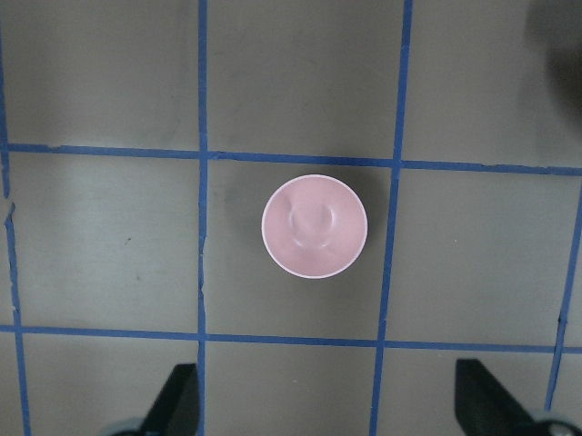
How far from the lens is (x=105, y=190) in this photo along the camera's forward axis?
0.524 metres

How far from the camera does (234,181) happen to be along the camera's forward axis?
1.716ft

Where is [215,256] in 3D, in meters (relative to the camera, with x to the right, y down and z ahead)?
(-0.098, 0.048, 0.541)

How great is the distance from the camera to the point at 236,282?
547mm

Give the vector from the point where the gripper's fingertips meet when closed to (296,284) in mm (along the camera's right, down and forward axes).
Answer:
(-7, 27, 388)

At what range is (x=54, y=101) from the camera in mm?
505

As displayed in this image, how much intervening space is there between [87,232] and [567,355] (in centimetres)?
65.2

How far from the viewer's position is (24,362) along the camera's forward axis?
568mm

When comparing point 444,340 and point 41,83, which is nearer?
point 41,83

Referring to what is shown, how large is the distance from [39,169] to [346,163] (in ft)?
1.240

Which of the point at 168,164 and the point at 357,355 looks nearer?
the point at 168,164

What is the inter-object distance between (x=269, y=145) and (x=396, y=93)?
0.536ft

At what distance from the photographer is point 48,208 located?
1.734 ft

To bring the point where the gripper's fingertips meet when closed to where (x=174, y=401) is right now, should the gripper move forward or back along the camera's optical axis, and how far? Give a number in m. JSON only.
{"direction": "back", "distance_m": 0.041}

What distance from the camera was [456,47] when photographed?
1.617ft

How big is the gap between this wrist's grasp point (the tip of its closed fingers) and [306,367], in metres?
0.433

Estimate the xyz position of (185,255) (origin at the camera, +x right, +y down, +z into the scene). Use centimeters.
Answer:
(-13.7, 4.6, 54.0)

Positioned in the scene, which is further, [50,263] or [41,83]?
[50,263]

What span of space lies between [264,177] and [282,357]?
24.2 cm

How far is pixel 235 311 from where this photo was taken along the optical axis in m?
0.554

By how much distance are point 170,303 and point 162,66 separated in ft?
0.971

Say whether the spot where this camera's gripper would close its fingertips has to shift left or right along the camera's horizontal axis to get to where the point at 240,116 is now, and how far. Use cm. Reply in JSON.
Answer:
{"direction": "left", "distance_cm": 7.4}

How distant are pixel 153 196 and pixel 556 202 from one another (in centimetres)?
50.4

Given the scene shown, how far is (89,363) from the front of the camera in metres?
0.568

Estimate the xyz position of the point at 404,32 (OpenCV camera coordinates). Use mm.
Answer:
(130, -218, 490)
